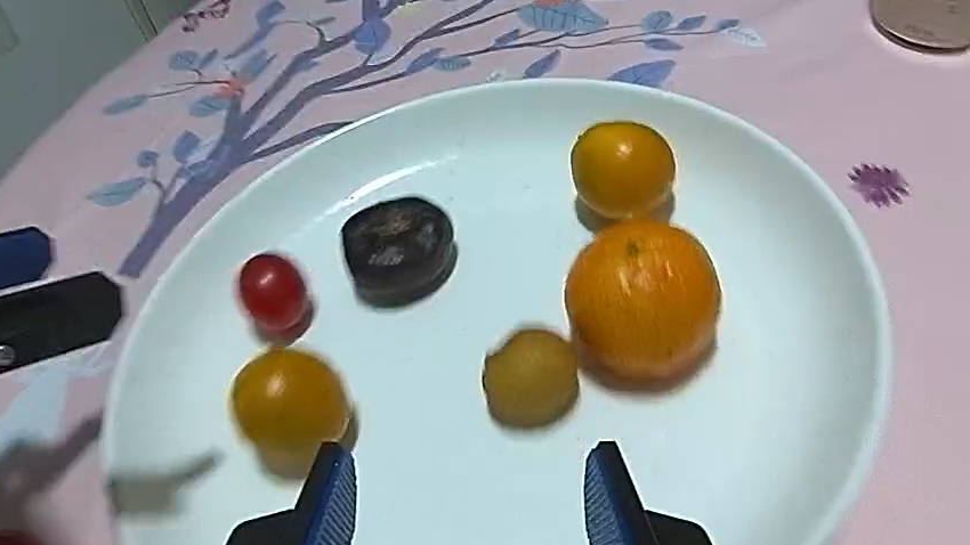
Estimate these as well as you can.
In the picture, if the red tomato located at (x=274, y=292) slid a little to the left, would the sideways gap between the red tomato located at (x=274, y=292) and the large orange located at (x=641, y=297) widen? yes
If this shot were printed on clear film and looked at from the front, would the red tomato located at (x=274, y=292) appear on the right or left of the large orange located at (x=641, y=297)? left
